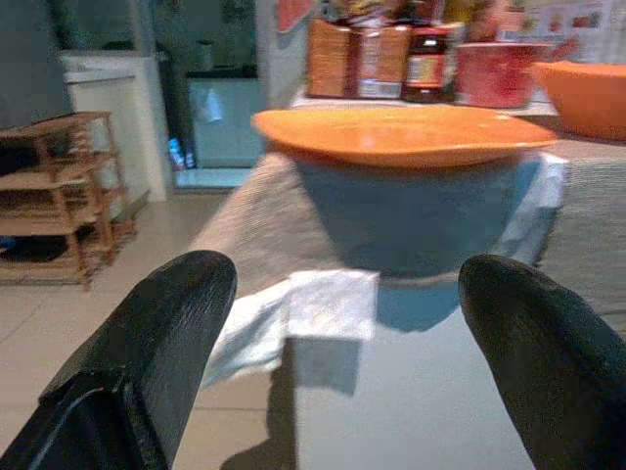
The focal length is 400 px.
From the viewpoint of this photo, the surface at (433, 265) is 12 inches away.
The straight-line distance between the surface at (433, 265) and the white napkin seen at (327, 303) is 4 inches.
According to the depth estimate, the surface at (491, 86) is 22 inches from the camera.
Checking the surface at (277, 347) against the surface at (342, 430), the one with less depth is the surface at (277, 347).
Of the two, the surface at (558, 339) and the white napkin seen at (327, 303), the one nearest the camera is the surface at (558, 339).
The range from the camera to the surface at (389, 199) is 11 inches.
